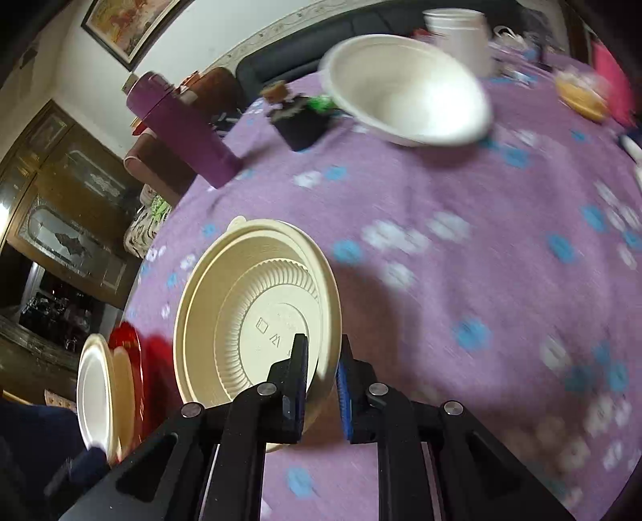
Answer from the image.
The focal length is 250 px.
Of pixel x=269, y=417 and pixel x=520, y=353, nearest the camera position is pixel x=269, y=417.
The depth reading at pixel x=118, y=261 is 231.6 cm.
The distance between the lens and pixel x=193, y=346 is 16.9 cm.
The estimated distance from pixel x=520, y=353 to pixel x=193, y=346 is 22.4 cm.
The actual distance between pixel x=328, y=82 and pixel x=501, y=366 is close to 23.5 cm.
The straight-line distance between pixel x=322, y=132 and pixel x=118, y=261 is 319.2 cm.
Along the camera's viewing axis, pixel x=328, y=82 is 15.4 cm out.
